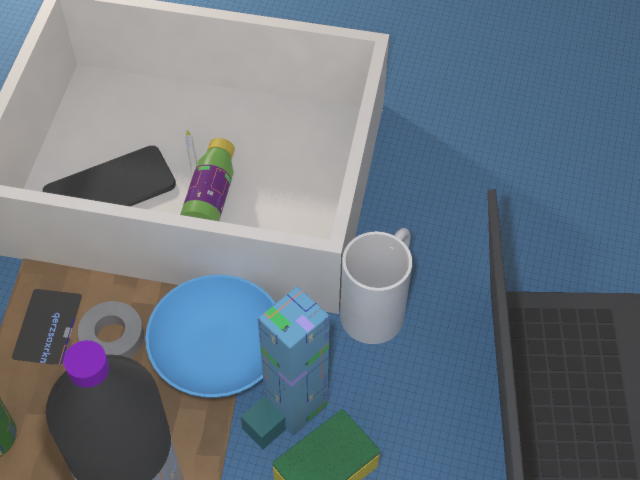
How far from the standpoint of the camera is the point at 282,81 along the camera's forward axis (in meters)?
1.280

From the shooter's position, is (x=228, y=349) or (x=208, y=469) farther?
(x=228, y=349)

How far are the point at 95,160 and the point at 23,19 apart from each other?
10.30 inches

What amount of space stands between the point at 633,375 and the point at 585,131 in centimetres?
33.1

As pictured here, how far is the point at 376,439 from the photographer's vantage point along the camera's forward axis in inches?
41.66

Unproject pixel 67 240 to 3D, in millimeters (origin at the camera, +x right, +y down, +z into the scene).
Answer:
(-267, 1, 1119)

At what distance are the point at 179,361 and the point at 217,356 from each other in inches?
1.55

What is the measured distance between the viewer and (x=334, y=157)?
125.0 cm

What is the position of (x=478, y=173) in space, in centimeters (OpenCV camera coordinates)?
(18.6, -7.8, 124.1)

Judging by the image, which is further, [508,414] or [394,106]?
[394,106]

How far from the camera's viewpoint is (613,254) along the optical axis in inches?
46.47

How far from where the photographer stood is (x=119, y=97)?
1299 mm

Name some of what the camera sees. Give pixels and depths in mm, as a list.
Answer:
- phone (119, 179): 1220 mm

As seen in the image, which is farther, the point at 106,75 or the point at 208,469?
the point at 106,75

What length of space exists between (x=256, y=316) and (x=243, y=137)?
25.4 cm

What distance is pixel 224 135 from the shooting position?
1267 millimetres

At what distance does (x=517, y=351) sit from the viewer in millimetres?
1099

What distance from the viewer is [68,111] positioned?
4.220 ft
